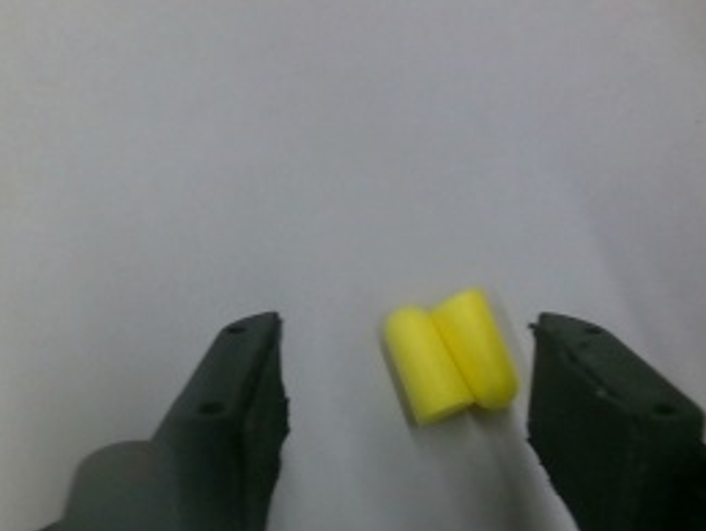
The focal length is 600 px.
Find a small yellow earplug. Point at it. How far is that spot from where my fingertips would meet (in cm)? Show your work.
Where the fingertips would meet: pixel (401, 356), depth ≈ 11.2 cm
Small yellow earplug: pixel (433, 384), depth ≈ 12.1 cm
Ahead = object depth − fingertip depth = 12.1 − 11.2 = 0.9 cm
Right of the fingertips ≈ 0.7 cm
Down from the fingertips ≈ 0.6 cm
Straight-line distance = √(ahead² + right² + down²) = √(0.9² + 0.7² + 0.6²) = 1.3 cm
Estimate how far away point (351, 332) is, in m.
0.135
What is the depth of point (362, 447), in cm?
12.7
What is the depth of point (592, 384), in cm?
7.7
